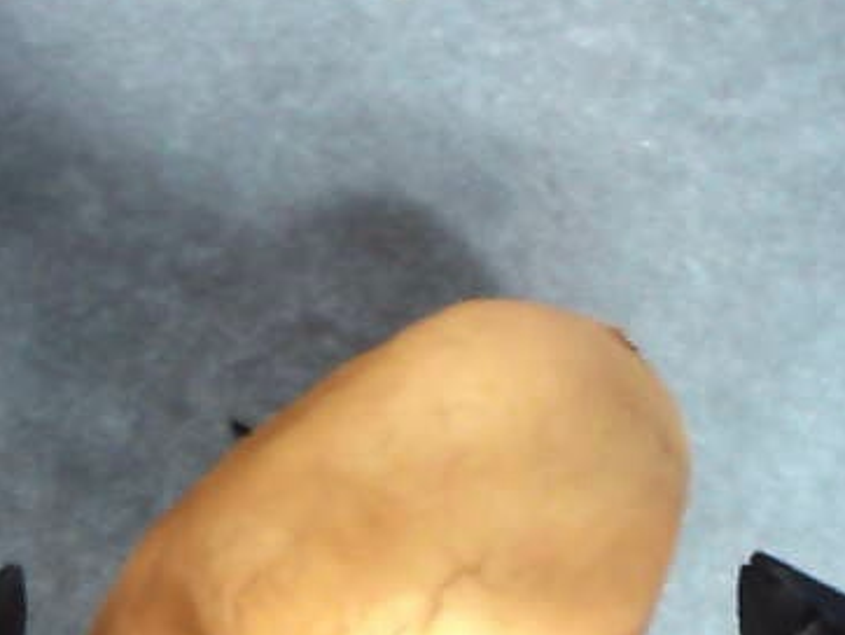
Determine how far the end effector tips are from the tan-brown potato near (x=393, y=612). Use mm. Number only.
14
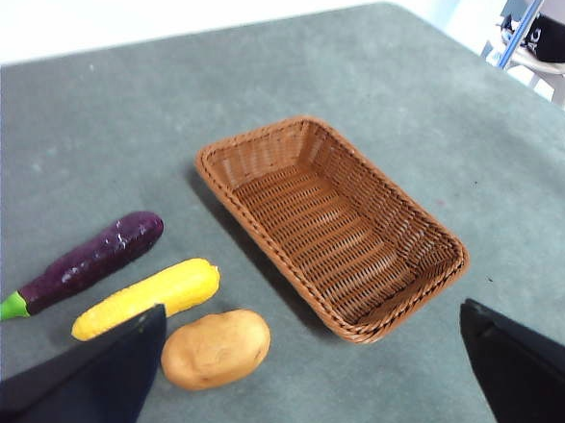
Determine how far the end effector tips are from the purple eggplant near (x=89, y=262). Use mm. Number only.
360
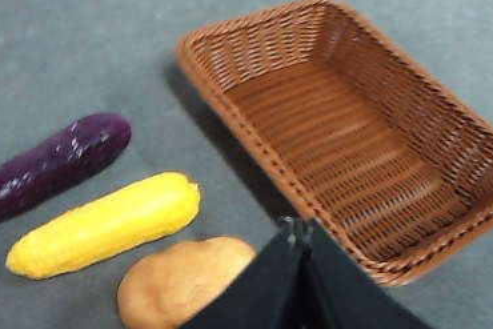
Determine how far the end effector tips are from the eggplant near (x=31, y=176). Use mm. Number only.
371
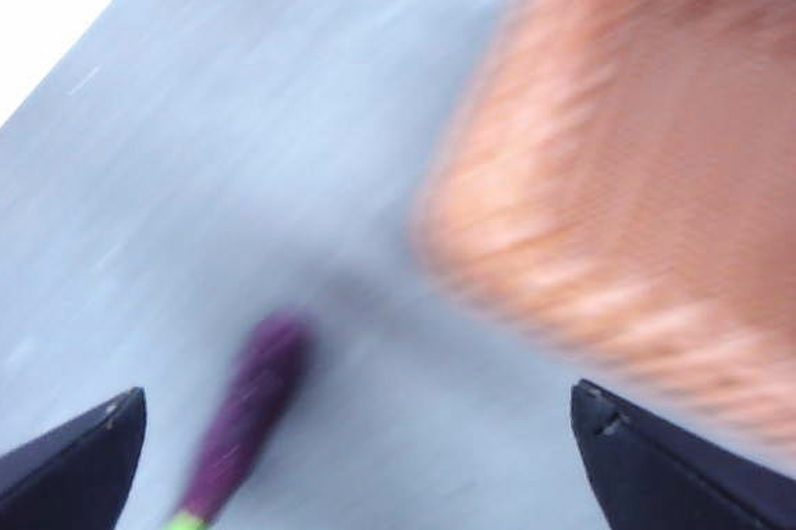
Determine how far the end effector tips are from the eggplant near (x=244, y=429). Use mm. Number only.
275
